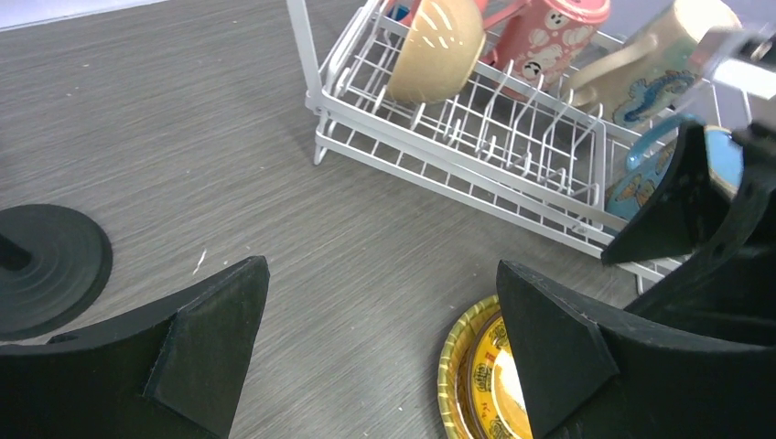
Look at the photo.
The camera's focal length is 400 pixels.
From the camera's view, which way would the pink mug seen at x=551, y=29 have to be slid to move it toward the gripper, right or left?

Left

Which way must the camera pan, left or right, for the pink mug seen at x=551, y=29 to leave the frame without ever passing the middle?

Left

